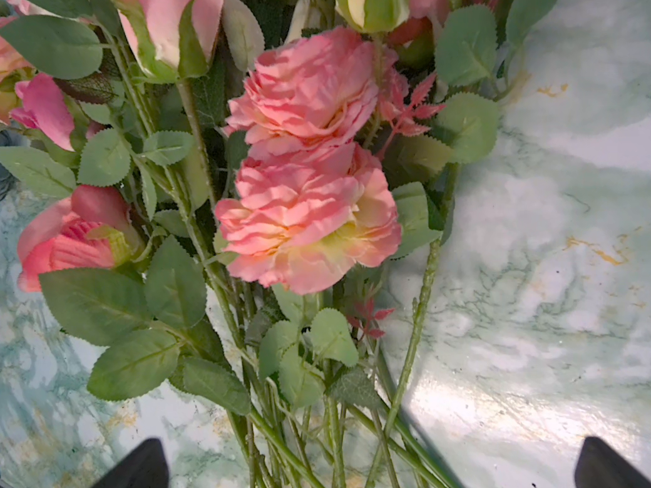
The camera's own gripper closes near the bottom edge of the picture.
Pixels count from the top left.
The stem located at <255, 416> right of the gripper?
No.
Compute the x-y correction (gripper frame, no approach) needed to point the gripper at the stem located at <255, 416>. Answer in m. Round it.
0.07 m to the left, 0.13 m down.
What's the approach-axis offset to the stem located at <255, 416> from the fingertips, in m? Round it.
0.12 m.
